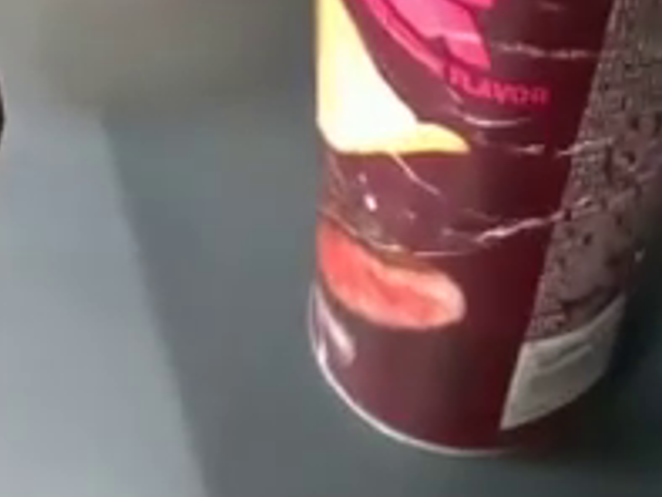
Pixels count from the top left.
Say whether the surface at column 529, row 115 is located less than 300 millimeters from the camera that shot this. Yes
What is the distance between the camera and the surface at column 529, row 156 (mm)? 154 millimeters
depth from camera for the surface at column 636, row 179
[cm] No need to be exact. 16 centimeters
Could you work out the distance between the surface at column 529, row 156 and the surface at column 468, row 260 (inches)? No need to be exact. 1 inch
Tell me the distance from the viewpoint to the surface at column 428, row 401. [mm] 215 millimeters
